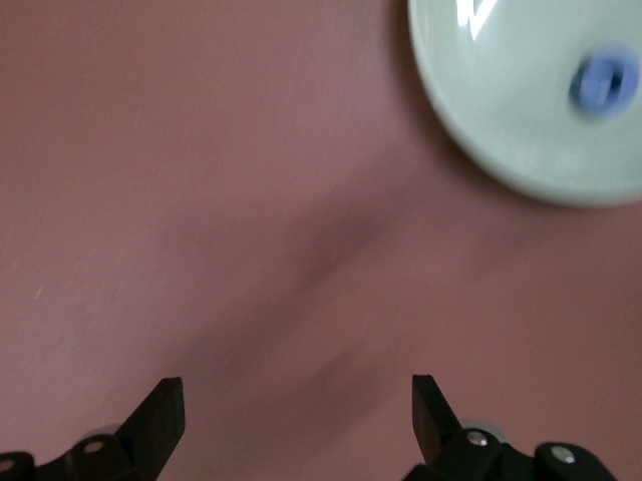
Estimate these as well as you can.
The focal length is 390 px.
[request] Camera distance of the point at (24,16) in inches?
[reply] 8.0
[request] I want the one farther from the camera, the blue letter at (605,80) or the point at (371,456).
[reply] point at (371,456)
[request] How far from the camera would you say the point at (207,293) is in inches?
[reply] 9.1
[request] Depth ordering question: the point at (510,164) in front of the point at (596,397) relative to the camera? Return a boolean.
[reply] True
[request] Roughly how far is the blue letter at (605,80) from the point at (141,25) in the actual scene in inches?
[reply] 9.7
